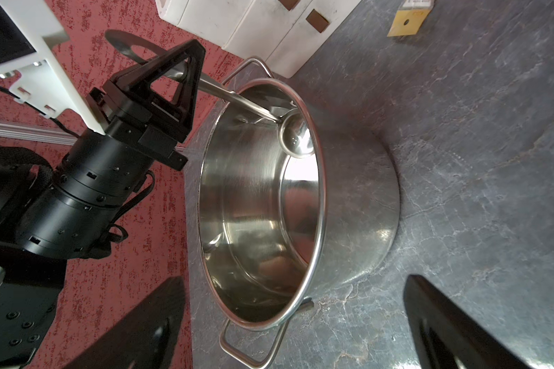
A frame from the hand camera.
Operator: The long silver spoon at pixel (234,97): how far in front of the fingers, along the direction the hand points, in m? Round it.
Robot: 0.23 m.
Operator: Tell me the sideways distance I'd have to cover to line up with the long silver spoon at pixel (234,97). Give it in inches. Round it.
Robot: 3 in left.
